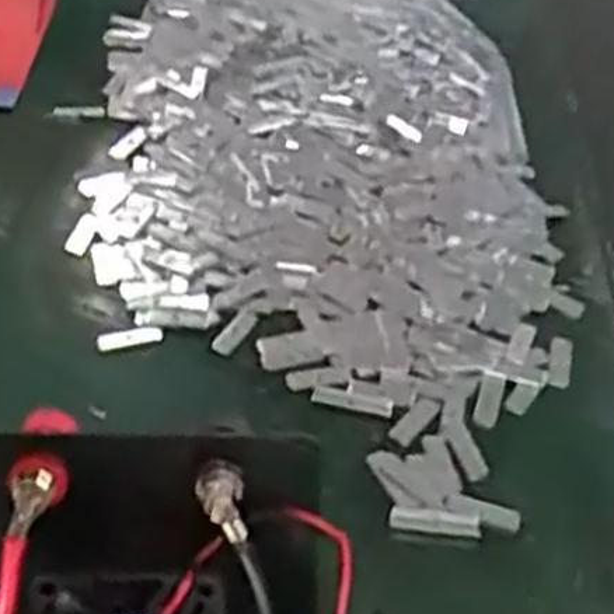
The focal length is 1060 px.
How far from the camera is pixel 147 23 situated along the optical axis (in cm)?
56.1

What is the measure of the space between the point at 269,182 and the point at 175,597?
24.6 cm

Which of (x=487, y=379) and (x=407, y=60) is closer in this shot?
(x=487, y=379)

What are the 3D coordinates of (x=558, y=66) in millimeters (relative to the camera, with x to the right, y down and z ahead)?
(173, -166, 738)

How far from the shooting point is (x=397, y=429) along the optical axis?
399mm

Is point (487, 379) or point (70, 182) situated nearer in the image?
point (487, 379)

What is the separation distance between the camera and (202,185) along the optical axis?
0.476m

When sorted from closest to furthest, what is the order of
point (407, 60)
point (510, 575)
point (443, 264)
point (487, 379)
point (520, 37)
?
point (510, 575), point (487, 379), point (443, 264), point (407, 60), point (520, 37)

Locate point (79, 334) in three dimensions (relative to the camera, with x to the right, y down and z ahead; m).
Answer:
(-0.091, 0.011, 0.416)

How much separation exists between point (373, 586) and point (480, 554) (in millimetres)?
41

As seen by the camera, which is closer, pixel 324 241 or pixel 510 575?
pixel 510 575

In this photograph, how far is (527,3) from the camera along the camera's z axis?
0.672 metres

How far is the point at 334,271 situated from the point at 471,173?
3.66 inches

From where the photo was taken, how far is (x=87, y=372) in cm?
41.2

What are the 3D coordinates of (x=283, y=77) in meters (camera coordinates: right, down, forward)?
(-0.012, -0.115, 0.524)

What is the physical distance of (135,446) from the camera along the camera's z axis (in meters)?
0.271

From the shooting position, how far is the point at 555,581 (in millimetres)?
360

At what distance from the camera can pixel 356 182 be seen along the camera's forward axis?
0.483 meters

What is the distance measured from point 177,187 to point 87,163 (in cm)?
4.4

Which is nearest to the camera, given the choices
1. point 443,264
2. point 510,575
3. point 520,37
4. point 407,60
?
point 510,575

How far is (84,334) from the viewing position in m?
0.414

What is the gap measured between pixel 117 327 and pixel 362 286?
10.4 cm

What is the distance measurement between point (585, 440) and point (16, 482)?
8.74 inches
